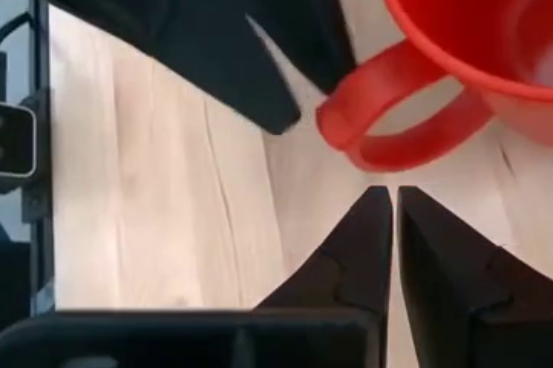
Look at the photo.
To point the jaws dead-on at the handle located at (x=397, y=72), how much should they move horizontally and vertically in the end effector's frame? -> left: 0.0 centimeters / up: 2.6 centimeters
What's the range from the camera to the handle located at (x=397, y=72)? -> 11.1 centimeters
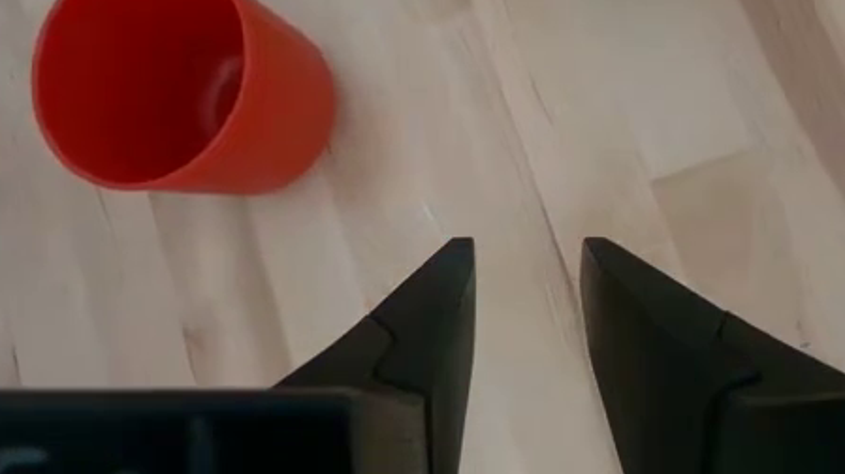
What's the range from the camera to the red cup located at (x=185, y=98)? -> 28.2 centimeters
